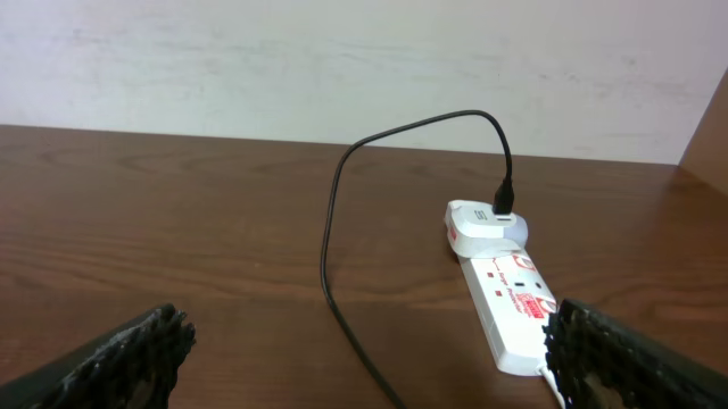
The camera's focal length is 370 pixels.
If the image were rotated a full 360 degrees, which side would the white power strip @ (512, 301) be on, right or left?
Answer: right
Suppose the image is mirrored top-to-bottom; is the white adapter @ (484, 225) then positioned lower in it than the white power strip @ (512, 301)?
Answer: yes
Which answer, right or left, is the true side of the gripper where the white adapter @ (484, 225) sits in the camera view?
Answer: right
